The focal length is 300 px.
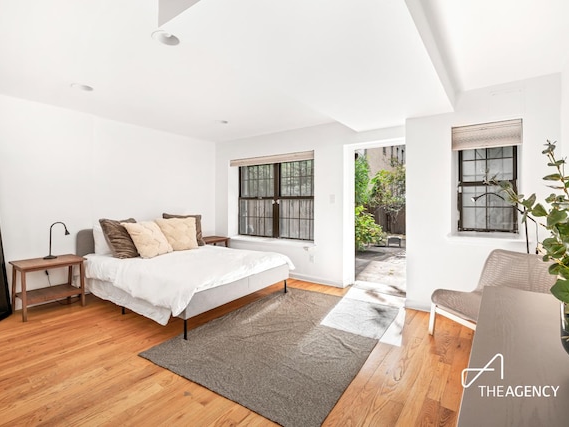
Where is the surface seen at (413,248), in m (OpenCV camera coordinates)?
(1.39, 0.38, 3.36)

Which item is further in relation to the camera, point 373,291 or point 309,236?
point 309,236

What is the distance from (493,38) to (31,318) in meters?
4.63

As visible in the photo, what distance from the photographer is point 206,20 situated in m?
1.52

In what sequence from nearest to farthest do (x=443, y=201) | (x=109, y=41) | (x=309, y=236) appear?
(x=109, y=41) < (x=443, y=201) < (x=309, y=236)

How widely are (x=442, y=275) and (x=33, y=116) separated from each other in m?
4.73

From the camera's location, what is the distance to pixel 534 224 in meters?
2.76

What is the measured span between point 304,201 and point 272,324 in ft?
7.54

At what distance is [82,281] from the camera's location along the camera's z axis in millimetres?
3279

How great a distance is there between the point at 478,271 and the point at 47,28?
3975mm

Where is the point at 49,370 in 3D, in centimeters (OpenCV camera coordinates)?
(-164, 110, 205)

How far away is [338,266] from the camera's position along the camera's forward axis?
420 cm

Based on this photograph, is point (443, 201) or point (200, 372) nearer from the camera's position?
point (200, 372)

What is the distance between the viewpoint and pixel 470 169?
3.31m

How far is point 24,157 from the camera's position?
3.19m

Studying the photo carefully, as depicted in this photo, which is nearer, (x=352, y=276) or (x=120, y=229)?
(x=120, y=229)

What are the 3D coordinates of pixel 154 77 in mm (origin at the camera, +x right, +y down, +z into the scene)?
(-1154, -1204, 2643)

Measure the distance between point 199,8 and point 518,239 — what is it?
316cm

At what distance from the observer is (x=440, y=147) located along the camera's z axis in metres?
3.18

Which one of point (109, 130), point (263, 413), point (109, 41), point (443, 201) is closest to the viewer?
point (263, 413)

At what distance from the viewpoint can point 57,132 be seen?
3.43 m

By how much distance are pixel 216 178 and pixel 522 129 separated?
13.9ft

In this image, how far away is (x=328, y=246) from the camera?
4282 millimetres
